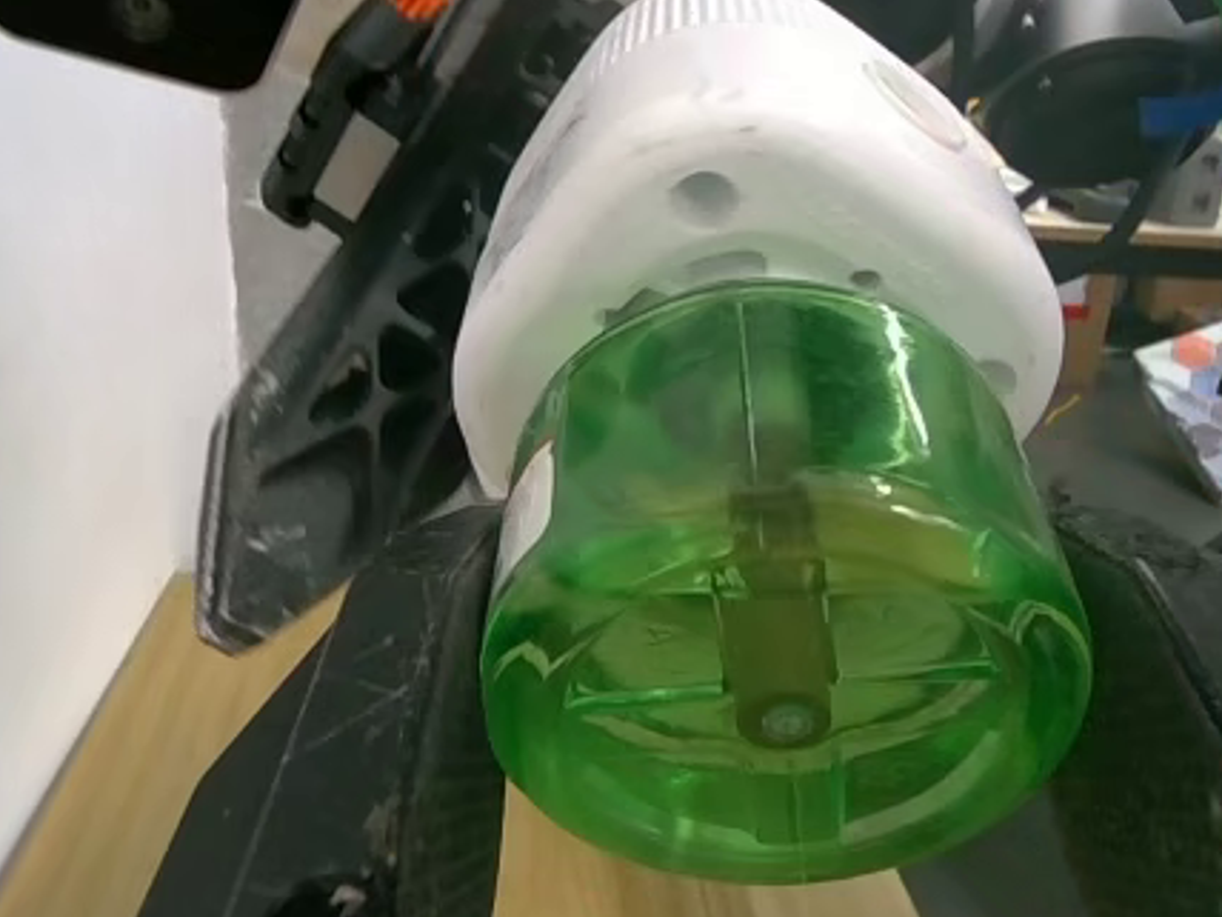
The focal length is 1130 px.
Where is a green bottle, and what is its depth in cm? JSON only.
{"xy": [789, 647], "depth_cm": 7.4}
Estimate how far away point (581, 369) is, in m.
0.089
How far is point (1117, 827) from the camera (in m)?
0.074
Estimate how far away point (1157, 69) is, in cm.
26.2
